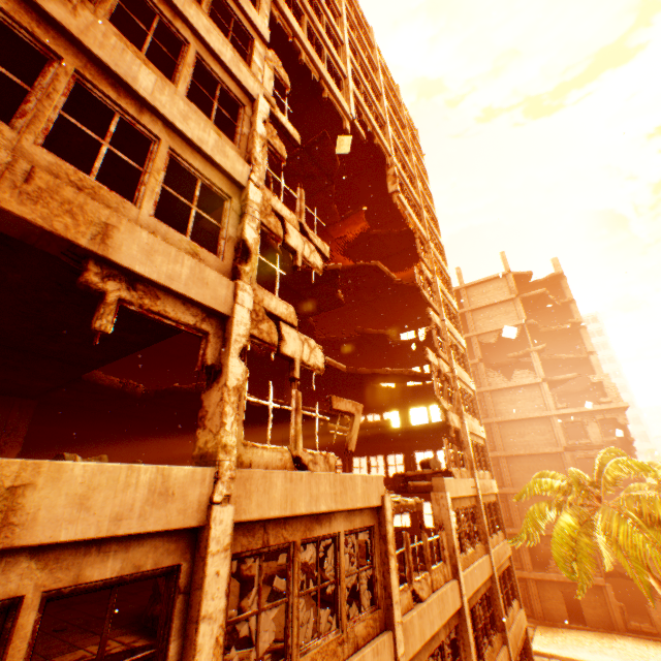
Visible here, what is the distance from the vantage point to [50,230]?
363 cm

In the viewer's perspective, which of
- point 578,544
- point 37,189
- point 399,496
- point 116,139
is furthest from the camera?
point 578,544

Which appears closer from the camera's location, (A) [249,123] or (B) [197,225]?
(A) [249,123]

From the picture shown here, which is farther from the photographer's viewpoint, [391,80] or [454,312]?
[391,80]

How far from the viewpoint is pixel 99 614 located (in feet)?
28.2

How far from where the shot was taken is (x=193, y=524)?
4.07 metres

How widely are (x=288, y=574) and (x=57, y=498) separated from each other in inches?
149

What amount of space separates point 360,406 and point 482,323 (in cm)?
2880

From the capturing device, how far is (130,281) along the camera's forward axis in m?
4.39

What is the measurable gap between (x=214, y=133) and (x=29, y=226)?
159 inches

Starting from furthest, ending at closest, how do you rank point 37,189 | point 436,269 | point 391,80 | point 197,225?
1. point 391,80
2. point 436,269
3. point 197,225
4. point 37,189

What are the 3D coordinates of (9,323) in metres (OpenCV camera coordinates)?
(-5.91, -0.12, 6.09)

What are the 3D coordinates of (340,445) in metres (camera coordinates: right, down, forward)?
(0.72, 8.42, 24.17)

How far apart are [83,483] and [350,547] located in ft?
44.4

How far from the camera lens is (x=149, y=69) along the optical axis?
18.4ft

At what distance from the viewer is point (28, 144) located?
12.4ft

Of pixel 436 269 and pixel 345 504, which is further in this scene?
pixel 436 269

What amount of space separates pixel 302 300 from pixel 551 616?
31.4m

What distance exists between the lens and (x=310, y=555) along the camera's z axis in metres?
8.83

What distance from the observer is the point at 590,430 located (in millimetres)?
28219

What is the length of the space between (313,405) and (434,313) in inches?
414

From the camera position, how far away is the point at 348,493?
6949 mm

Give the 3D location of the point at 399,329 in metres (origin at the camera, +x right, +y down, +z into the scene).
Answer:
(5.54, -0.04, 26.66)
